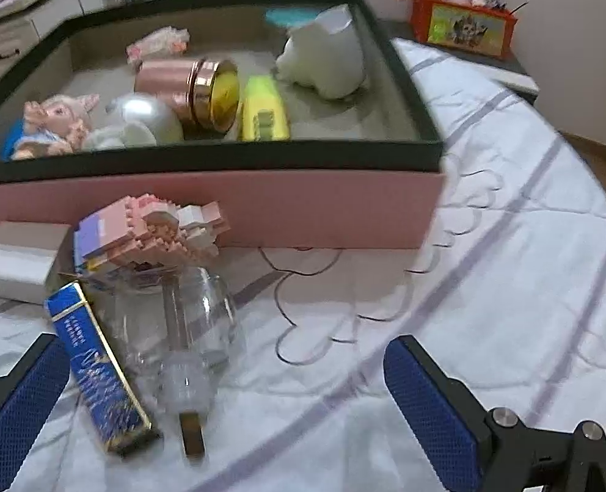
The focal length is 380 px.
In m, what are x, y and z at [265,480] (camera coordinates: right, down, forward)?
(-0.009, 0.081, 0.112)

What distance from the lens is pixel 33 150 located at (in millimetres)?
161

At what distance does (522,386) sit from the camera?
0.130 metres

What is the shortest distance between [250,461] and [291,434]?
0.017 m

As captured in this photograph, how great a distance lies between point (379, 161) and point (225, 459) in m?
0.120

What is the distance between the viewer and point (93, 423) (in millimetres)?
118

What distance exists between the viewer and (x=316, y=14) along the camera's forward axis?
0.867 feet

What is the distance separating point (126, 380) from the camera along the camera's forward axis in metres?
0.121

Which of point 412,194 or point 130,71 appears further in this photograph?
point 130,71

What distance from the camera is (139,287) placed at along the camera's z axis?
0.454 ft

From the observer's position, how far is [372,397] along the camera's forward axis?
13.1cm

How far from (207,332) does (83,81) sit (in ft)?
0.924

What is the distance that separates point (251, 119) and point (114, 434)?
0.561 feet

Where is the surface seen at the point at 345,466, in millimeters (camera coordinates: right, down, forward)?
(18, 76, 116)

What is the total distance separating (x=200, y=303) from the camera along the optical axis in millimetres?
139

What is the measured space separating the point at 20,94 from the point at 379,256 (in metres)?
0.286

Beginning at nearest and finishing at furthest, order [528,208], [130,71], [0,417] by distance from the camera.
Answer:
[0,417] < [528,208] < [130,71]

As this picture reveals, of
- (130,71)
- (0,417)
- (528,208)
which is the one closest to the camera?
(0,417)

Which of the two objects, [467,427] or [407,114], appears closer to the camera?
[467,427]

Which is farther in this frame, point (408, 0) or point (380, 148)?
point (408, 0)

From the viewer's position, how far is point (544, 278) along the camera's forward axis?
0.160 meters

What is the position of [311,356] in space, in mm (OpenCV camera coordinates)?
(4, 42, 142)

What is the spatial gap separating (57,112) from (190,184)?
127mm
